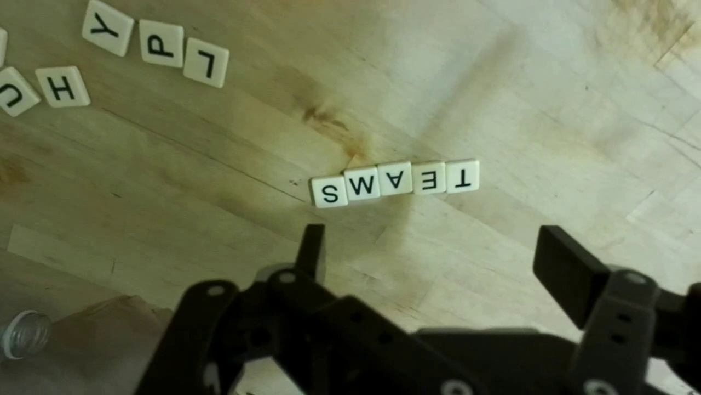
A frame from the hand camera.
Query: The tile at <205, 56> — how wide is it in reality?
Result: 1.9 cm
